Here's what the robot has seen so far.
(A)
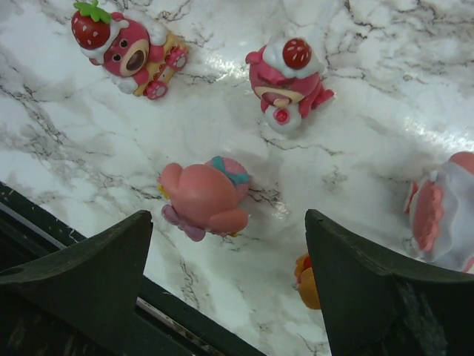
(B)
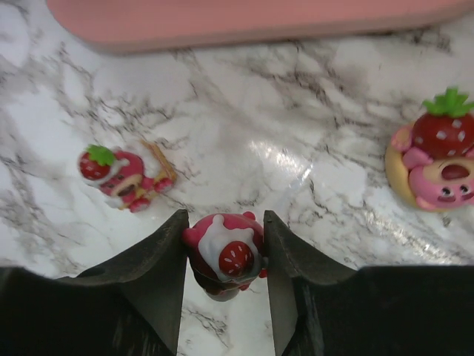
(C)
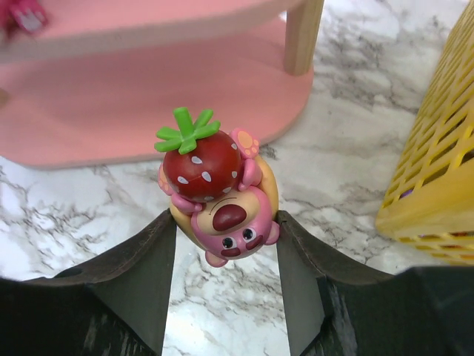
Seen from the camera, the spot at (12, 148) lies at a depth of 0.331 m.
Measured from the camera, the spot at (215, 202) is 0.125 m away.
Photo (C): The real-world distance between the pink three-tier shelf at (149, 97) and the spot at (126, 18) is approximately 0.188 m.
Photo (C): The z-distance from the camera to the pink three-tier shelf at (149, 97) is 0.328 m.
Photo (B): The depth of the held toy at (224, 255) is 0.112 m.
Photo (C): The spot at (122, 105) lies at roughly 0.329 m from the camera.
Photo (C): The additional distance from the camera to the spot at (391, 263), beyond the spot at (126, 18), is 0.136 m.
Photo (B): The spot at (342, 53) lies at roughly 0.222 m from the camera.
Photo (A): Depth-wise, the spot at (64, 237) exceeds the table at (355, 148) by 0.100 m.
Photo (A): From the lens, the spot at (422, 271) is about 0.071 m away.
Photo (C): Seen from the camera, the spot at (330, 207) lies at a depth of 0.303 m.
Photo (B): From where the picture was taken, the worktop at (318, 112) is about 0.222 m away.
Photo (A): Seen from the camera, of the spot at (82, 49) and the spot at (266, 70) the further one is the spot at (82, 49).
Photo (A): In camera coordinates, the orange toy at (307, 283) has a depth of 0.161 m.
